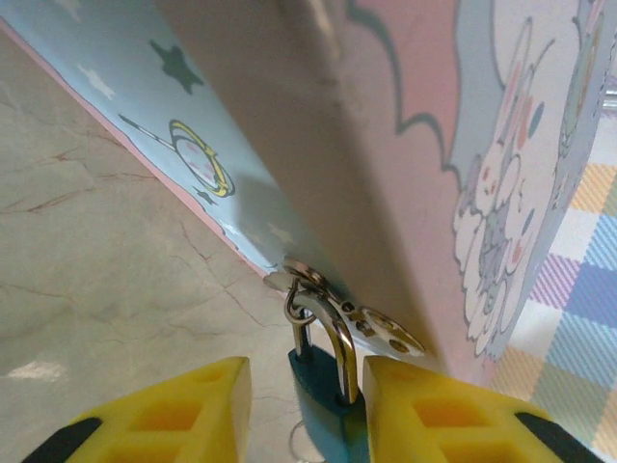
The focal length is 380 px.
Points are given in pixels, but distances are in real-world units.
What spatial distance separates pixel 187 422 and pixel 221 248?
5.8 cm

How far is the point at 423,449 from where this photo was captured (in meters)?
0.05

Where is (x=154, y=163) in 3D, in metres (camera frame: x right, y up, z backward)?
(-0.035, 0.016, -0.088)

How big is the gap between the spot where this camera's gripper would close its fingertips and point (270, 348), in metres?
0.07

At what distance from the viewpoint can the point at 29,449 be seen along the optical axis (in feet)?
0.30

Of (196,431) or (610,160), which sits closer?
(196,431)

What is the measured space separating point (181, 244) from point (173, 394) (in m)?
0.05

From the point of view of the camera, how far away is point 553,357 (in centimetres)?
60.5

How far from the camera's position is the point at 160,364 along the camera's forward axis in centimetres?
11.5

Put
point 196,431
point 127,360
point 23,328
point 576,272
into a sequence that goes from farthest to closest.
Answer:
point 576,272 → point 127,360 → point 23,328 → point 196,431

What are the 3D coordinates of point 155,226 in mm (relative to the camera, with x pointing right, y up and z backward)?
(-39, 2, -101)

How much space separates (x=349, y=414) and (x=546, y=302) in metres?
0.68

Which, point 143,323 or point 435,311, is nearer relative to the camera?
point 435,311

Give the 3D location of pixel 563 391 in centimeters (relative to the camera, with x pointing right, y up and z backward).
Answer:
(40.8, -24.8, -58.7)

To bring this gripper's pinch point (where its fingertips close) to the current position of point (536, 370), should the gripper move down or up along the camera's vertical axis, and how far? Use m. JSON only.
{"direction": "down", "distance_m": 0.190}

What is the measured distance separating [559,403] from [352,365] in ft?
2.22

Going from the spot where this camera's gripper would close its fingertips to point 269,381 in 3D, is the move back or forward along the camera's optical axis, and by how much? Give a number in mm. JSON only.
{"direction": "forward", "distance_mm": 69}

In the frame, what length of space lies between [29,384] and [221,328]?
0.184 feet

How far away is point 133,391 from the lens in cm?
11.1

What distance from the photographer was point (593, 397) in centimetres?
56.6

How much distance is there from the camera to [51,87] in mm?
75

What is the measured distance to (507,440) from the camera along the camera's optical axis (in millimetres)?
57

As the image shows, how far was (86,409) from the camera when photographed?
0.330ft

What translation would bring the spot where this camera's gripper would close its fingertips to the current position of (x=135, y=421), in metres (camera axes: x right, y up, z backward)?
(-0.029, 0.003, 0.029)

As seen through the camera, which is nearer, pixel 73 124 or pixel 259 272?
pixel 73 124

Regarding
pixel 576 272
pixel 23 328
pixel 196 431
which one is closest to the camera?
pixel 196 431
